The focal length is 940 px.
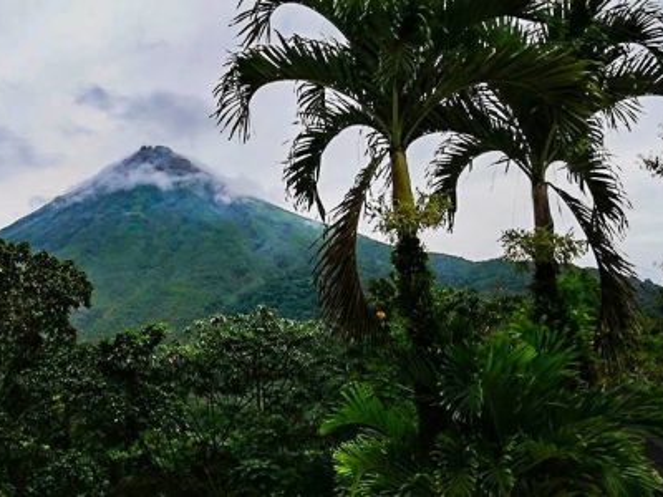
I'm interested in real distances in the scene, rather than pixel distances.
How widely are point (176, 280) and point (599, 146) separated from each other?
57.7 metres

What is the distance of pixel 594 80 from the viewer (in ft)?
20.6

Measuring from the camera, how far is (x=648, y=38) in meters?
8.13

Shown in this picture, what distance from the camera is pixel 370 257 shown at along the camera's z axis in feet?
211

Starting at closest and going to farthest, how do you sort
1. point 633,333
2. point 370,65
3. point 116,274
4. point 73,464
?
1. point 370,65
2. point 633,333
3. point 73,464
4. point 116,274

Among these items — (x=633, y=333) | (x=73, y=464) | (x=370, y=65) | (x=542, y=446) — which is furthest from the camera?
(x=73, y=464)

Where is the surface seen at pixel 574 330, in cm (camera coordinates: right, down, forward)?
(182, 62, 721)

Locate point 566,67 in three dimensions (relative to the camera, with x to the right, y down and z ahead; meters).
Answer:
(1.44, -1.12, 5.91)

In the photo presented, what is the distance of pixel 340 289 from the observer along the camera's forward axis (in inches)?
240

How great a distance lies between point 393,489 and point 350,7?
113 inches

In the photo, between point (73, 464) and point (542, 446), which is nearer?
point (542, 446)

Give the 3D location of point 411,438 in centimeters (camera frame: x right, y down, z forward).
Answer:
(47, 111, 558)

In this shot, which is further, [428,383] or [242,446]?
[242,446]

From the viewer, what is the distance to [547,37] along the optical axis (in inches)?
262

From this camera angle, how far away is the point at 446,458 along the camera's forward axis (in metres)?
5.23

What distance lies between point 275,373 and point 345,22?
854cm

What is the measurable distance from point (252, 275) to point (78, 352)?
1960 inches

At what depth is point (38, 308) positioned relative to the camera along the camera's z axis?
1394cm

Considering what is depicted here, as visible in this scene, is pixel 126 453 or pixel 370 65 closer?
pixel 370 65

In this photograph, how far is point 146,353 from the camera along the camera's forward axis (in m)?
13.2

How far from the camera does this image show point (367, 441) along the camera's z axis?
5729 millimetres

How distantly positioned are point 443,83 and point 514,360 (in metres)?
1.84

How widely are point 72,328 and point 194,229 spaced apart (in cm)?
6396
